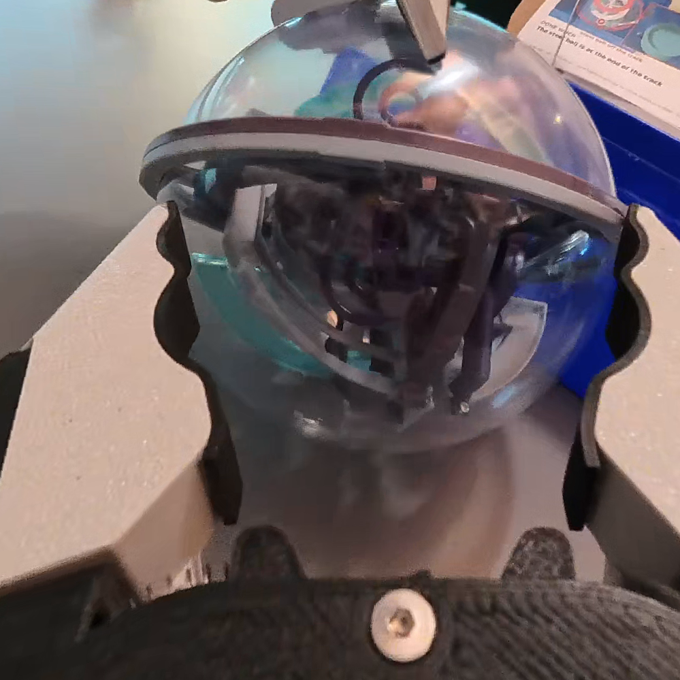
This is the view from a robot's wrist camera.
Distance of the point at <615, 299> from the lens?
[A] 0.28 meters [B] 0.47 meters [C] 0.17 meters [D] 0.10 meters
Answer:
D
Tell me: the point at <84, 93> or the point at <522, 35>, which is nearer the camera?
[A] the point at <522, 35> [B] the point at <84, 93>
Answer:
B
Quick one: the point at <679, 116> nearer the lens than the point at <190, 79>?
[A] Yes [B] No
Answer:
A
